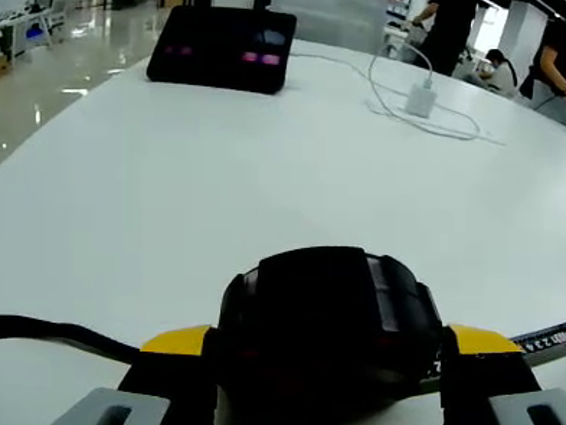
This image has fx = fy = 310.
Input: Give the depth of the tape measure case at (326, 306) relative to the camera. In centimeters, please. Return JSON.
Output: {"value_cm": 8.0}
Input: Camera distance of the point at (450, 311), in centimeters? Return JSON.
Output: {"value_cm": 17.9}
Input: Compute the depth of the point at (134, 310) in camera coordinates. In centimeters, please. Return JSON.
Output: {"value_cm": 15.7}
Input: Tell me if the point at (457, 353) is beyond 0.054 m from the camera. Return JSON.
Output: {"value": true}
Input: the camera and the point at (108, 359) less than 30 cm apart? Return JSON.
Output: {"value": true}
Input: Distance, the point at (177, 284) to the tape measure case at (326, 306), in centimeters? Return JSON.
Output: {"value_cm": 12.5}
